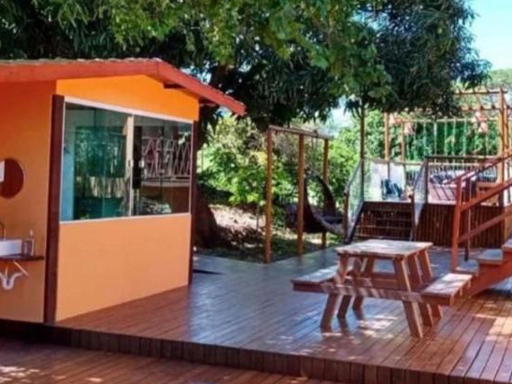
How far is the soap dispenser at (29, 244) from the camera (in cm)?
611.3
